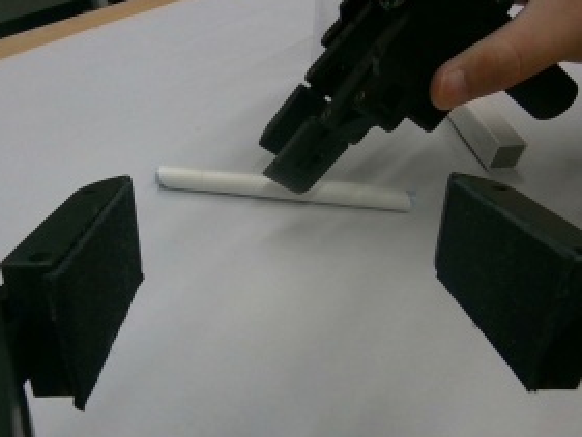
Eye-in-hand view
camera range to the spot at pixel (531,106) = 23.7 cm
real distance the spot at pixel (168,243) to the spot at pixel (90,199) = 14.4 cm
the spot at pixel (9,197)/the spot at pixel (473,284) closer to camera = the spot at pixel (473,284)
the spot at pixel (512,206) depth = 9.3 cm
